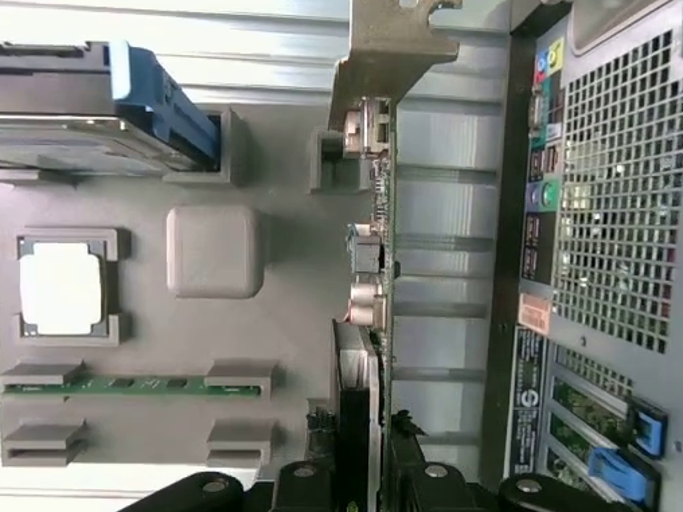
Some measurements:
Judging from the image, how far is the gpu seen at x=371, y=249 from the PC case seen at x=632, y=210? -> Approximately 4.5 inches.
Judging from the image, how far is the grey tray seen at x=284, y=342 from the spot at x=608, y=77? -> Approximately 8.3 inches.
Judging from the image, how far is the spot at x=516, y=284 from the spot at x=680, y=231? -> Approximately 5.2 inches.
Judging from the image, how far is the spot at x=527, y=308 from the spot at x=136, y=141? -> Approximately 8.4 inches.
